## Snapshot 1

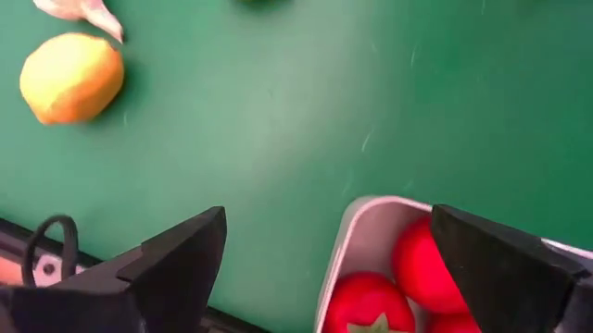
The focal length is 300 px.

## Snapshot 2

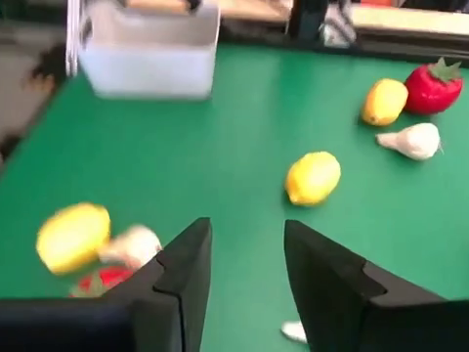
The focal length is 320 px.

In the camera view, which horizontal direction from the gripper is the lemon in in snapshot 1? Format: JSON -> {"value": "left"}
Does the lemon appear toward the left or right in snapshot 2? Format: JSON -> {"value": "right"}
